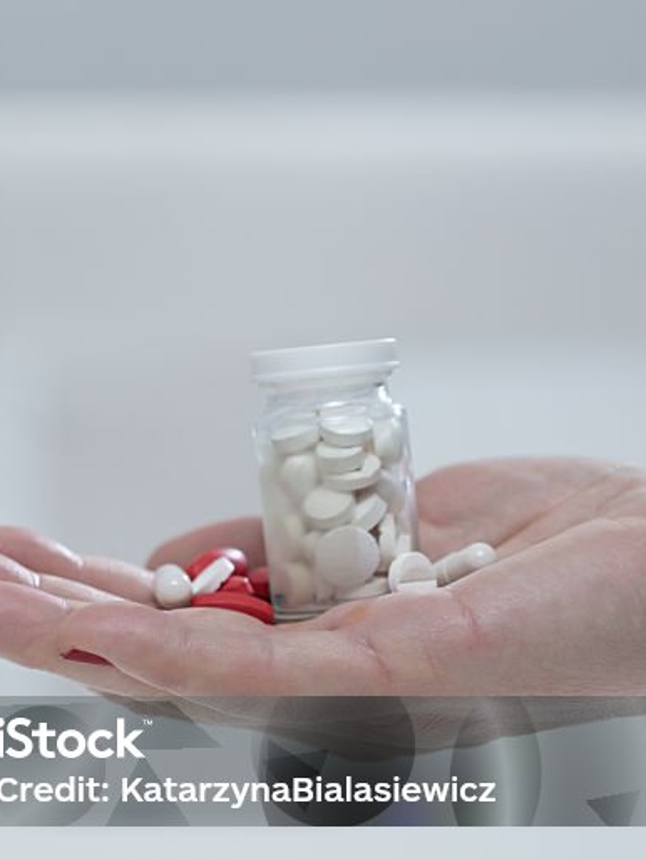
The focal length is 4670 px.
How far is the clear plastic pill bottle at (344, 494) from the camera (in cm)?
95.4
